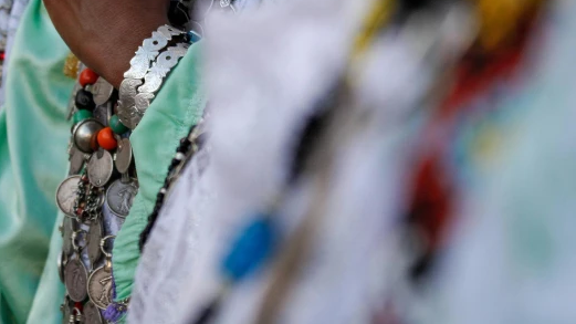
the blue bead near (250,249) distance to camera	0.425m
the spot at pixel (313,63) camera range	0.429m
3D dist the blue bead near (250,249) to the spot at pixel (568,77)	0.114m
